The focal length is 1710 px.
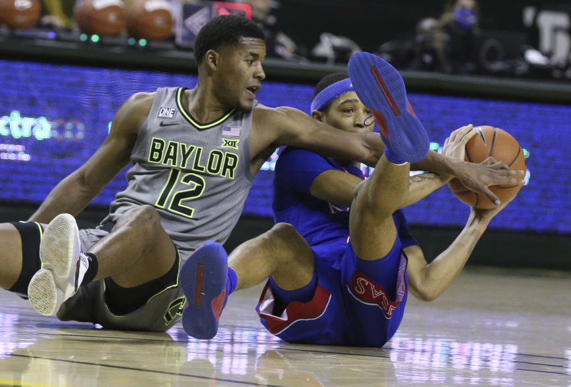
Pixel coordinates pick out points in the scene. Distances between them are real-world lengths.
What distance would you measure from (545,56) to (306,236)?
12242mm

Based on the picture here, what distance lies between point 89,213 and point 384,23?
25.4 feet

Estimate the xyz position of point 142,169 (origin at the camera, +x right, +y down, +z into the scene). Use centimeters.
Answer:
(-57, -10, 675)

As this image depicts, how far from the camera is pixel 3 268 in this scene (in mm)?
5602

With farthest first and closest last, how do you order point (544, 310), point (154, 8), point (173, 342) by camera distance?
point (154, 8) → point (544, 310) → point (173, 342)

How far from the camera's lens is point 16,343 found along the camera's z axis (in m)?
5.58

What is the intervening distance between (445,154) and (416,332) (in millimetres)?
1086

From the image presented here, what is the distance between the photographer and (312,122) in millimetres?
6832

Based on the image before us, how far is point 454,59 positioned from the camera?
56.4ft

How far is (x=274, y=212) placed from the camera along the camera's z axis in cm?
720

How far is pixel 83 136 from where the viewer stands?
1505cm

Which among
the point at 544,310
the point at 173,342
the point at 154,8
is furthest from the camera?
the point at 154,8

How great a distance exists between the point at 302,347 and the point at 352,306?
9.4 inches

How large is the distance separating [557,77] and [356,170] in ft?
35.0

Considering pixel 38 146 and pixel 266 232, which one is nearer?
pixel 266 232

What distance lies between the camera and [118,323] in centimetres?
656

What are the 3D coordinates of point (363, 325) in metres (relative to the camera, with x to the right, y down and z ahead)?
(0.29, 0.49, 6.35)

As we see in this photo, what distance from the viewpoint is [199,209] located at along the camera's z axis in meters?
6.54

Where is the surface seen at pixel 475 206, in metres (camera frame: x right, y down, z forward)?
(0.80, 0.05, 7.20)

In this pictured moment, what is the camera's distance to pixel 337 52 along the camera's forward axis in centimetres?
1658

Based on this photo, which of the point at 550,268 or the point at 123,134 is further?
the point at 550,268

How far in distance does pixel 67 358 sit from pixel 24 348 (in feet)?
1.28
